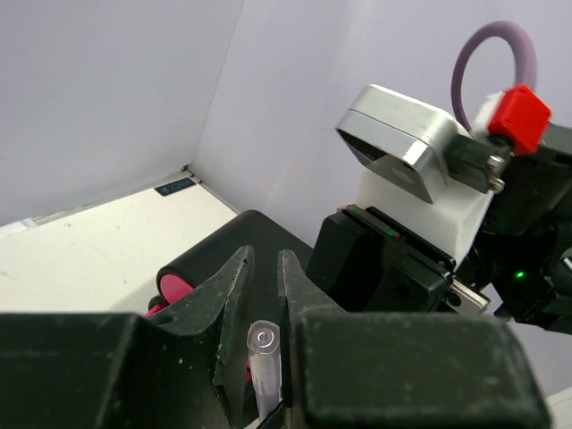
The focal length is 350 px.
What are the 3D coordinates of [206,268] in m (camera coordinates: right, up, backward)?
(-0.088, -0.060, -0.420)

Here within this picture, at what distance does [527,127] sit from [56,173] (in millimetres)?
689

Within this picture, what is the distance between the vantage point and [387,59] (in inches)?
24.80

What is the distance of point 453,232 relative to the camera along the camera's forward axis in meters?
0.143

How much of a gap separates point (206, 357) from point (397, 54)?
0.679 m

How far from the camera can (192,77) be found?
745 mm

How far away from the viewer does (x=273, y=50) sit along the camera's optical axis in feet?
2.391

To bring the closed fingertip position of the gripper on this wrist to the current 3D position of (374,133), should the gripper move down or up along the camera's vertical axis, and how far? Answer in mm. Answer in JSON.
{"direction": "up", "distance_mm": 48}

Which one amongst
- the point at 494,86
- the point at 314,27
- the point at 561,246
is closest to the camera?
the point at 561,246

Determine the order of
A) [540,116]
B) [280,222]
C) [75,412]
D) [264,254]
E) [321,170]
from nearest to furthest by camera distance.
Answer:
[75,412] < [540,116] < [264,254] < [321,170] < [280,222]

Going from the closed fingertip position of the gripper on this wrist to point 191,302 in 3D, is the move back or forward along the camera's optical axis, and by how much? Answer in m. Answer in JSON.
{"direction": "back", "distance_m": 0.061}

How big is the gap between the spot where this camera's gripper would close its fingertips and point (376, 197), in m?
0.062

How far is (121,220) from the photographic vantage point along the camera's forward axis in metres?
0.674

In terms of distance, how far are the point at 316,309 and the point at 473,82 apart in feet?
2.055

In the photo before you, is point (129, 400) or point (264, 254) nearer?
point (129, 400)

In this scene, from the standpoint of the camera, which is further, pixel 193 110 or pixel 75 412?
pixel 193 110

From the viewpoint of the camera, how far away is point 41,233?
1.904 feet

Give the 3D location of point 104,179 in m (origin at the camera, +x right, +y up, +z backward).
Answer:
(-0.358, 0.079, -0.714)

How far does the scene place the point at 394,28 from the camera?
1.998ft

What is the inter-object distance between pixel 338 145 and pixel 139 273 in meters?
0.456

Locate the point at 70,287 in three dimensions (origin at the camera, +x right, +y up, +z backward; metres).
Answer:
(-0.319, -0.106, -0.530)

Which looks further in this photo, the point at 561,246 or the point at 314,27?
the point at 314,27

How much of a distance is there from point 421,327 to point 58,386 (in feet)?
0.110

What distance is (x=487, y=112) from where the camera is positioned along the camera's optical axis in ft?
0.405

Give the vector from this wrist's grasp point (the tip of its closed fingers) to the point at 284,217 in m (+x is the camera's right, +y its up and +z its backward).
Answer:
(0.018, 0.018, -0.702)

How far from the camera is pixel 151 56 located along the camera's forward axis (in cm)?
62.9

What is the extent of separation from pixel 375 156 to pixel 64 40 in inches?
21.27
